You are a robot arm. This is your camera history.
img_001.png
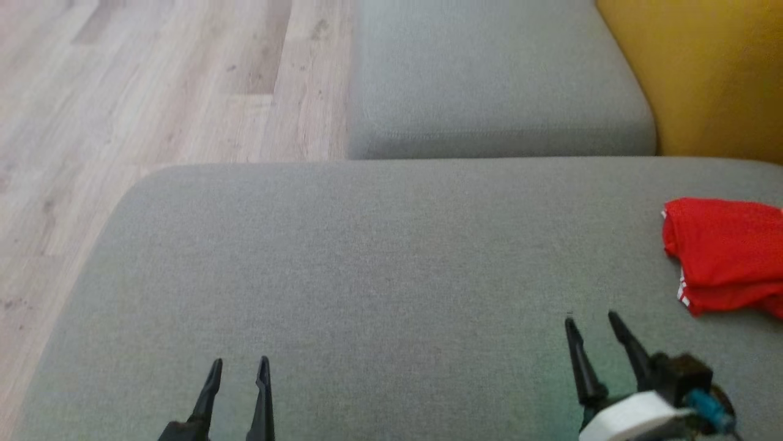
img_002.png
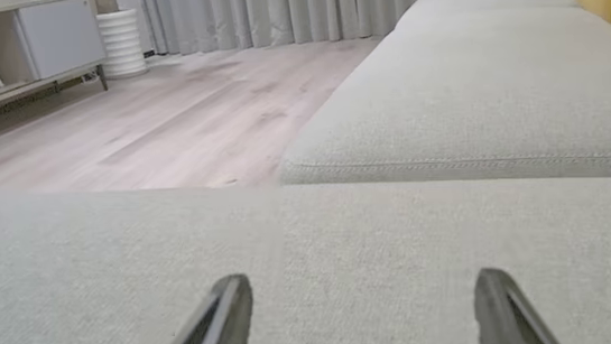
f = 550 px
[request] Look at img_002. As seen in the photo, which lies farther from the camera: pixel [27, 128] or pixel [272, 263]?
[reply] pixel [27, 128]
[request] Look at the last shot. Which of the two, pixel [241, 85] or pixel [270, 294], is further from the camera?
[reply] pixel [241, 85]
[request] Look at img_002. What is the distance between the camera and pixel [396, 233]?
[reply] approx. 35 cm
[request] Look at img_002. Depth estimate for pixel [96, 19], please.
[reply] approx. 320 cm
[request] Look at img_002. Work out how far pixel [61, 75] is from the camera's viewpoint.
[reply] approx. 291 cm
